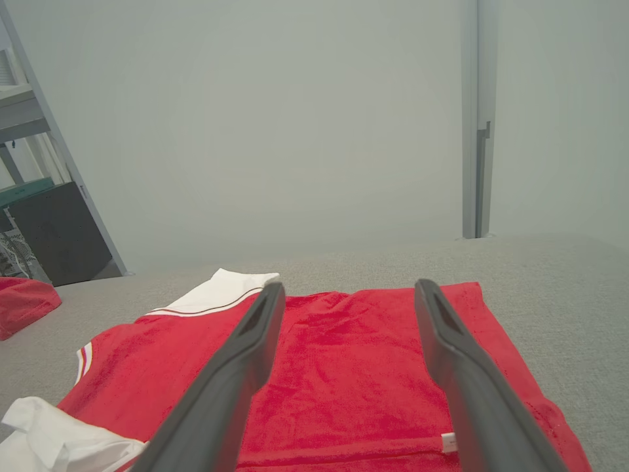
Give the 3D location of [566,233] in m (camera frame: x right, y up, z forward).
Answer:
(0.362, 0.005, 0.432)

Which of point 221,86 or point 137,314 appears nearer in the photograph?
point 137,314

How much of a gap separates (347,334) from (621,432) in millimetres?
206

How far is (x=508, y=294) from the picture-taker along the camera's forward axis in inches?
12.50

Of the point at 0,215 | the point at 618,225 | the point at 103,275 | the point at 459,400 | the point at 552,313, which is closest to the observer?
the point at 459,400

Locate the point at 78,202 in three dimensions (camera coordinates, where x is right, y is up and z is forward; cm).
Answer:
(-117.7, 16.5, 172.6)

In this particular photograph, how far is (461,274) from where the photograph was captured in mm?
370

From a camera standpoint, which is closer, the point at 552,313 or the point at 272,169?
the point at 552,313

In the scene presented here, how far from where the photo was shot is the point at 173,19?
2.285 ft

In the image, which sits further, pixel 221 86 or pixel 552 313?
pixel 221 86

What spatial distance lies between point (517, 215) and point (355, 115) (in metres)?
0.43

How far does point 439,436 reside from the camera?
18.7 cm

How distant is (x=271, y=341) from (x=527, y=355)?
0.25 metres

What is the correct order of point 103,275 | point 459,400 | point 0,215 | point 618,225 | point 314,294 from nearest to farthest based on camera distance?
point 459,400 < point 314,294 < point 618,225 < point 0,215 < point 103,275

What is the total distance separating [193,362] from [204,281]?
0.20m

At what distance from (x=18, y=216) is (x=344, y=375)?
5.318ft

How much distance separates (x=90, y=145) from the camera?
84.3 centimetres

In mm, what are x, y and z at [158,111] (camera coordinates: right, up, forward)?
(-347, 277, 776)

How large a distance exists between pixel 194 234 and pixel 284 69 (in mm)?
459

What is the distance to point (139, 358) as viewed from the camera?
31.6cm

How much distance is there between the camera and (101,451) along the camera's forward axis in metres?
0.21

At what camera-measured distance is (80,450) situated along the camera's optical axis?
210mm

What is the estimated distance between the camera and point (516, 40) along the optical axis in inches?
23.23
